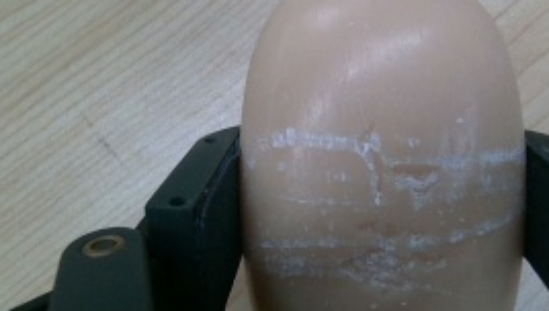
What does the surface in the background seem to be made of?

It seems to be made of light wood, or something with a wood-grain finish.

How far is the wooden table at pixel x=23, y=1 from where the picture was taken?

14.5 cm

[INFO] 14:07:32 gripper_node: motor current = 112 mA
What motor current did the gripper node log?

The gripper node logged a motor current of 112 mA.

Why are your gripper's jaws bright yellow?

They aren't yellow; they're black.

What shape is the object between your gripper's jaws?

Rounded, like an egg

